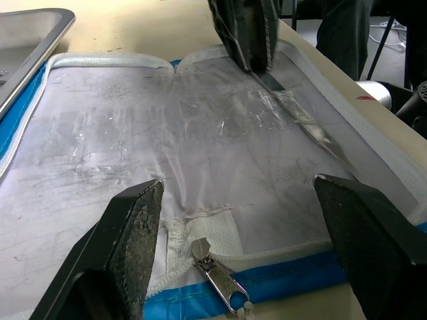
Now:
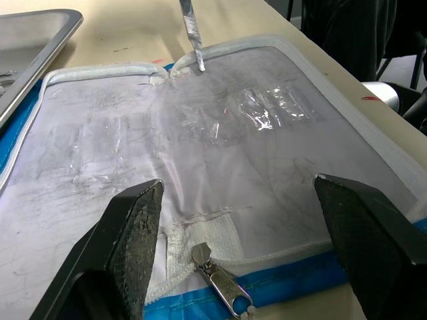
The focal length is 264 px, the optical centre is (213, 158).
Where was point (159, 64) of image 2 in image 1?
[166, 59]
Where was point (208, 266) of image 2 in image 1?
[207, 261]
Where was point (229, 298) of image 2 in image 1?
[226, 293]
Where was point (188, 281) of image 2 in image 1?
[187, 275]
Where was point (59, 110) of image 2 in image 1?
[63, 98]
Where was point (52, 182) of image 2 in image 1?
[55, 169]
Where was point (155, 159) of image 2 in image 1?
[159, 153]
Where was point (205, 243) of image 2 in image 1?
[204, 238]
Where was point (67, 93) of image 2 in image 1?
[73, 81]
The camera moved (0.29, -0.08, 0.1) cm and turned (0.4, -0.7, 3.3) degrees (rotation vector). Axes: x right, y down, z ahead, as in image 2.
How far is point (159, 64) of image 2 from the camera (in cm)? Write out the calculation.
Same point in image 1: (166, 59)
Lens distortion: small
Corrected for the turn = (166, 59) rotated by (-0.4, 0.7, -3.3) degrees = (164, 64)
Disparity in x = 164 - 159 = 5 px, too small to triangulate
Depth by eye: about 20.3 cm
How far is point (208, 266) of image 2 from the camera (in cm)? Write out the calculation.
Same point in image 1: (207, 261)
Lens distortion: small
Corrected for the turn = (207, 261) rotated by (-0.4, 0.7, -3.3) degrees = (216, 263)
Disparity in x = 216 - 208 = 8 px, too small to triangulate
Depth by eye: about 8.6 cm
